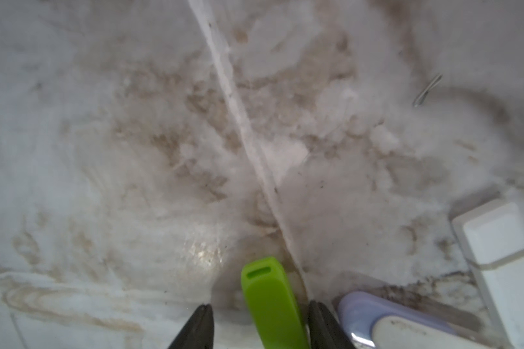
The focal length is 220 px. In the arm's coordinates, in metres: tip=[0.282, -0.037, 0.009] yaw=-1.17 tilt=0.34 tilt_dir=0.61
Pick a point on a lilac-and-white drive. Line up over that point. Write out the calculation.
Lilac-and-white drive: pixel (409, 328)
Spot straight below the gripper: (262, 314)
Error right in the picture ~ 0.055 m
Error up in the picture ~ 0.004 m
Picture right, in the arm's axes = (cos(yaw), sin(yaw)) = (cos(-1.17), sin(-1.17)) = (0.390, -0.921)
Picture up, in the arm's axes = (-sin(yaw), cos(yaw)) = (0.921, 0.390)
Move = error right * picture right + error up * picture up = 0.055 * (0.390, -0.921) + 0.004 * (0.921, 0.390) = (0.025, -0.049) m
Target = tip + move = (0.282, -0.037) + (0.025, -0.049) = (0.307, -0.086) m
Distance to move = sqrt(0.025**2 + (-0.049)**2) = 0.055 m
Already lined up (within 0.02 m)? 0.055 >= 0.02, so no
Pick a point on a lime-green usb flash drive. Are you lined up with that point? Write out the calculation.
Lime-green usb flash drive: pixel (269, 302)
Spot straight below the gripper: (262, 314)
Error right in the picture ~ 0.003 m
Error up in the picture ~ 0.011 m
Picture right, in the arm's axes = (cos(yaw), sin(yaw)) = (cos(-1.17), sin(-1.17)) = (0.390, -0.921)
Picture up, in the arm's axes = (-sin(yaw), cos(yaw)) = (0.921, 0.390)
Move = error right * picture right + error up * picture up = 0.003 * (0.390, -0.921) + 0.011 * (0.921, 0.390) = (0.011, 0.002) m
Target = tip + move = (0.282, -0.037) + (0.011, 0.002) = (0.293, -0.035) m
Distance to move = sqrt(0.011**2 + 0.002**2) = 0.011 m
Lined up (within 0.02 m)? 0.011 < 0.02, so yes
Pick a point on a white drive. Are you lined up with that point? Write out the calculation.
White drive: pixel (506, 268)
Spot straight below the gripper: (262, 314)
Error right in the picture ~ 0.086 m
Error up in the picture ~ 0.026 m
Picture right, in the arm's axes = (cos(yaw), sin(yaw)) = (cos(-1.17), sin(-1.17)) = (0.390, -0.921)
Picture up, in the arm's axes = (-sin(yaw), cos(yaw)) = (0.921, 0.390)
Move = error right * picture right + error up * picture up = 0.086 * (0.390, -0.921) + 0.026 * (0.921, 0.390) = (0.057, -0.069) m
Target = tip + move = (0.282, -0.037) + (0.057, -0.069) = (0.339, -0.106) m
Distance to move = sqrt(0.057**2 + (-0.069)**2) = 0.089 m
Lined up (within 0.02 m)? 0.089 >= 0.02, so no
